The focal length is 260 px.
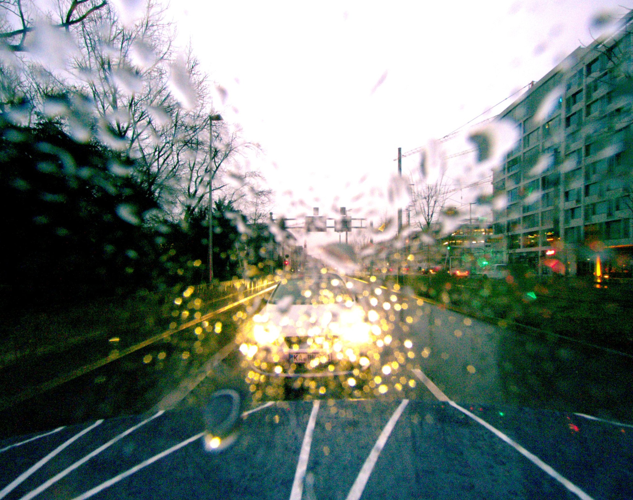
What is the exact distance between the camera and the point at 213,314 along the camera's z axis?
29.7 ft

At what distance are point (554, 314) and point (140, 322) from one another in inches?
462

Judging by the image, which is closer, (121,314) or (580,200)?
(121,314)

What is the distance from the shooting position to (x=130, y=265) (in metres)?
8.20

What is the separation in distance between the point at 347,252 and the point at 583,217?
34867 mm

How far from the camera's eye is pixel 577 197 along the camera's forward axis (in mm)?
38509

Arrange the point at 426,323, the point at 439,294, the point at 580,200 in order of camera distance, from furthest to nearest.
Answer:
the point at 580,200 > the point at 439,294 > the point at 426,323

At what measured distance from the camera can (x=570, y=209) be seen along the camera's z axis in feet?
130

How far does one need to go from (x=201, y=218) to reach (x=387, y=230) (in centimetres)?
1617

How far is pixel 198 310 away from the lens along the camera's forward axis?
31.9 ft

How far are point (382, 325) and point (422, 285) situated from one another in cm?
1413

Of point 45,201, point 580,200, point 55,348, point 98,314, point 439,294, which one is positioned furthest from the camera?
point 580,200

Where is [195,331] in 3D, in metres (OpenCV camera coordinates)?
(-3.39, 2.30, 7.19)

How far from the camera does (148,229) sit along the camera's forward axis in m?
11.8

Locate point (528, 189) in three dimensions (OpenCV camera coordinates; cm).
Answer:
(4062, -1150, 5056)

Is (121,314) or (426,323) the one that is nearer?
(121,314)

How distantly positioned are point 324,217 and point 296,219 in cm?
310

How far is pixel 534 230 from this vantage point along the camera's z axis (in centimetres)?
4805

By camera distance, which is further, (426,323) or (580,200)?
(580,200)

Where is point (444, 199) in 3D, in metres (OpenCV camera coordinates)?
(6.71, -2.61, 13.84)

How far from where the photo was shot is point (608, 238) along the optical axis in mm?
34152

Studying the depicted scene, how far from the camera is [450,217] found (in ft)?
46.2

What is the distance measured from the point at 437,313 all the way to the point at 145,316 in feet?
28.9
